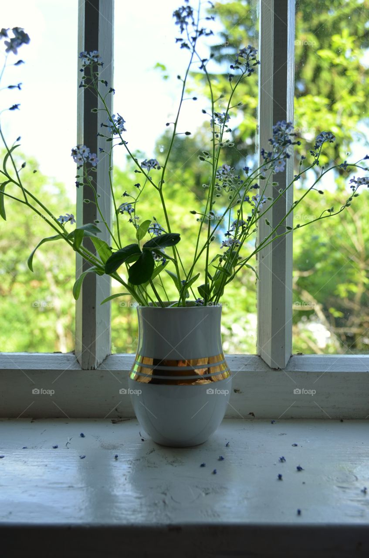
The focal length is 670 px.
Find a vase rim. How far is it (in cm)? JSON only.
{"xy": [181, 308], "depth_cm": 64.1}
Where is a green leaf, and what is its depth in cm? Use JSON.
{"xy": [39, 244], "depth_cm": 63.2}
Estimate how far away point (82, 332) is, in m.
0.771
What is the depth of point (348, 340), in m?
0.814
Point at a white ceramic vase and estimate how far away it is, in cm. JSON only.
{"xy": [180, 374], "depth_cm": 63.4}
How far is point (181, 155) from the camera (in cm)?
82.3
